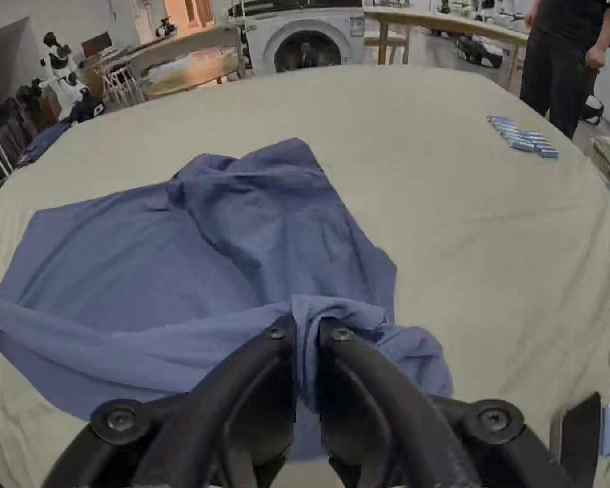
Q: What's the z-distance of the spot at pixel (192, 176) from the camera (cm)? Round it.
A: 26 cm
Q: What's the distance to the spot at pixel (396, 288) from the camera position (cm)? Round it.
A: 23 cm
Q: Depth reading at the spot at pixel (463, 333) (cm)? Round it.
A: 19 cm
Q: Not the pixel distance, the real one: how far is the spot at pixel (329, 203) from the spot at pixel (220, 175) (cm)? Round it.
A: 12 cm
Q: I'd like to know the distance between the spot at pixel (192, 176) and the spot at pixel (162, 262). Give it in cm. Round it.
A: 10 cm
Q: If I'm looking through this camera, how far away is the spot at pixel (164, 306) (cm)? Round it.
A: 23 cm
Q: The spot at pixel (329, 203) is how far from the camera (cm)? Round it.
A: 28 cm
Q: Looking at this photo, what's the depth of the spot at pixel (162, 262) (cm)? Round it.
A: 26 cm
